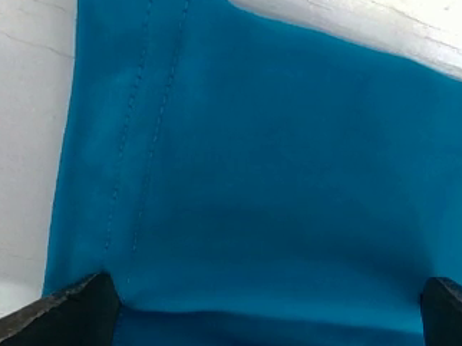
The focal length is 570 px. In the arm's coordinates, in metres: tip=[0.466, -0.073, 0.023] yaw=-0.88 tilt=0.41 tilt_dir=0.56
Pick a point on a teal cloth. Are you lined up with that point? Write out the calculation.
Teal cloth: at (270, 180)
Spot straight below the gripper: (265, 288)
Offset right in the image: about 0.001 m
Offset up in the image: about 0.031 m
Image right, in the arm's axes = (cos(yaw), sin(yaw)) = (cos(-0.88), sin(-0.88)) = (0.637, -0.771)
Image up, in the arm's axes = (-sin(yaw), cos(yaw)) = (0.771, 0.637)
Move = offset right * image right + offset up * image up = 0.001 * (0.637, -0.771) + 0.031 * (0.771, 0.637) = (0.025, 0.019) m
New position = tip + move = (0.466, -0.073) + (0.025, 0.019) = (0.491, -0.054) m
Distance to move = sqrt(0.025^2 + 0.019^2) = 0.031 m
Lined up (within 0.02 m)? 0.031 >= 0.02, so no
